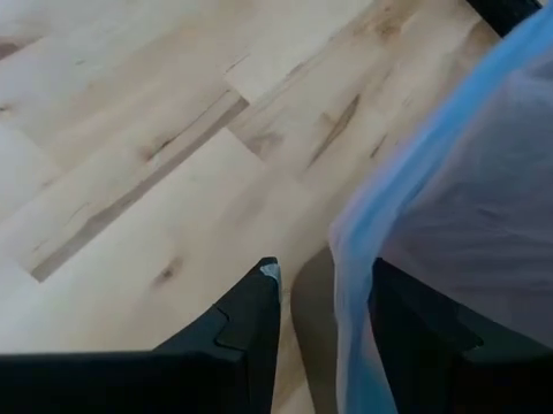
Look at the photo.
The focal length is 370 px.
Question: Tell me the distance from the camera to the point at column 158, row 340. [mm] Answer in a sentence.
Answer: Seen from the camera, the point at column 158, row 340 lies at a depth of 244 millimetres.

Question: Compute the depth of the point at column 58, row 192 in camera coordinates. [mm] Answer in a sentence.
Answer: The point at column 58, row 192 lies at roughly 251 millimetres from the camera.

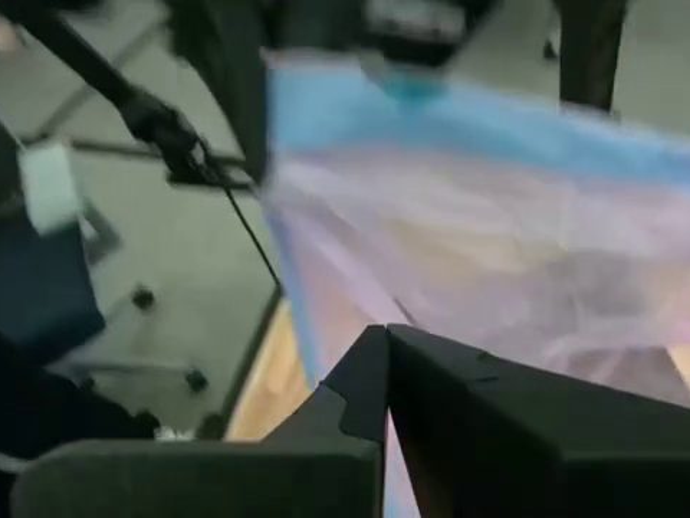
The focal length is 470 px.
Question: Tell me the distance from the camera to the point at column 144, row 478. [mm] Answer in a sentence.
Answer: Seen from the camera, the point at column 144, row 478 lies at a depth of 36 millimetres.

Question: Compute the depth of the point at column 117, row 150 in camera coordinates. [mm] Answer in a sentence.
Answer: The point at column 117, row 150 lies at roughly 2130 millimetres from the camera.

